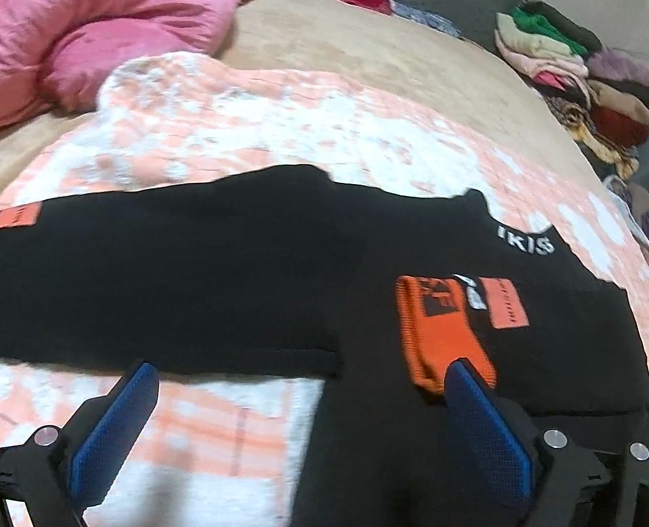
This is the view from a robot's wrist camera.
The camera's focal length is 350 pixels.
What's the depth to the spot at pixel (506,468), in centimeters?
6.6 cm.
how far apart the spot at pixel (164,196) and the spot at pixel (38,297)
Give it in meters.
It's about 0.113 m.
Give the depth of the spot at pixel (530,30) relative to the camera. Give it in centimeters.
Roughly 115.9 cm.
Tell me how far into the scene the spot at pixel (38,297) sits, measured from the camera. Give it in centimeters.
It's roughly 16.2 cm from the lens.
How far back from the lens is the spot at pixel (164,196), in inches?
Maybe 9.0 in.
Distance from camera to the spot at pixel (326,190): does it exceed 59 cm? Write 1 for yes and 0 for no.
0
